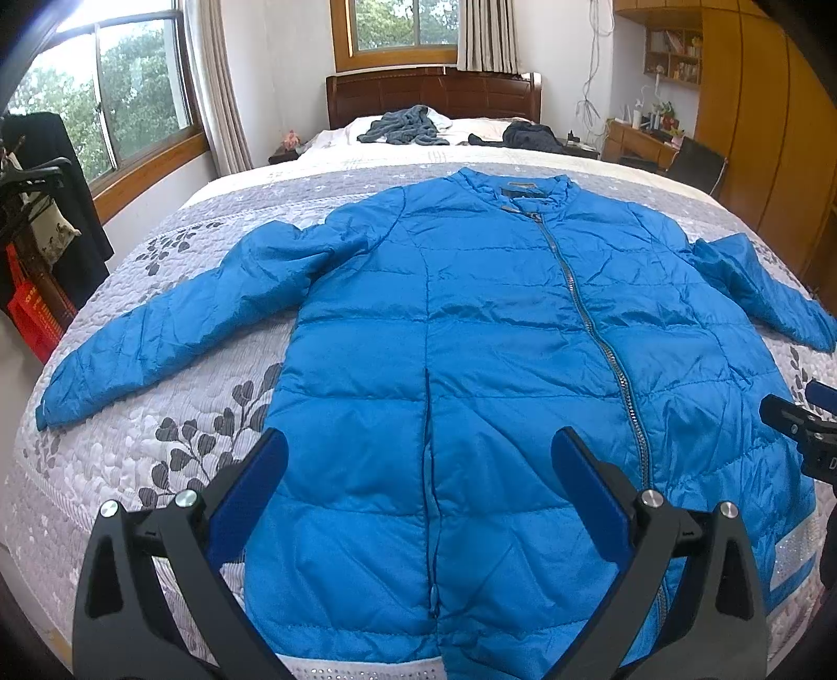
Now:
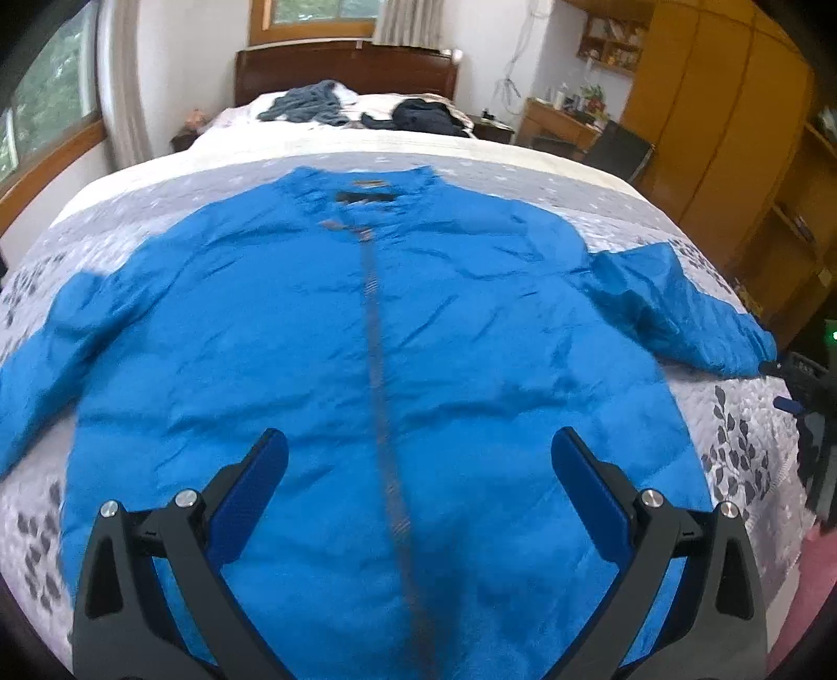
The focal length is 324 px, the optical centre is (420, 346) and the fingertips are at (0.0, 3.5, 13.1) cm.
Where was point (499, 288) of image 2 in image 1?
[636, 257]
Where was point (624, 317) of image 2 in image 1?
[720, 281]
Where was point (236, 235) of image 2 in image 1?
[433, 209]
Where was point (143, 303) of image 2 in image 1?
[368, 242]
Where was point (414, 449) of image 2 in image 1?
[616, 335]
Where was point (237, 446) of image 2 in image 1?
[499, 325]
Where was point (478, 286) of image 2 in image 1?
[623, 255]
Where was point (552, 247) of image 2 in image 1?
[663, 235]
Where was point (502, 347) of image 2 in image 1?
[649, 288]
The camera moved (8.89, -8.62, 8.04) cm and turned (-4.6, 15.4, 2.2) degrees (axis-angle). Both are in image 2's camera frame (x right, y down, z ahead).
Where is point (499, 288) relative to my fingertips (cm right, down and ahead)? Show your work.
In image 1: (636, 257)
Lens distortion: too large to triangulate
Depth ~ 25.4 cm
Right of the camera ~ 6.4 cm
Down from the camera ~ -4.7 cm
Offset = (right, down, depth) - fingertips = (6.4, -4.7, 25.4) - (0.0, 3.5, 13.1) = (6.4, -8.2, 12.3) cm
Between the fingers? no
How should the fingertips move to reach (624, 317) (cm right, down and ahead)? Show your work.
In image 1: (720, 281)
Lens distortion: too large to triangulate
Depth ~ 23.8 cm
Right of the camera ~ 17.6 cm
Down from the camera ~ -2.5 cm
Offset = (right, down, depth) - fingertips = (17.6, -2.5, 23.8) - (0.0, 3.5, 13.1) = (17.6, -6.0, 10.7) cm
Between the fingers? no
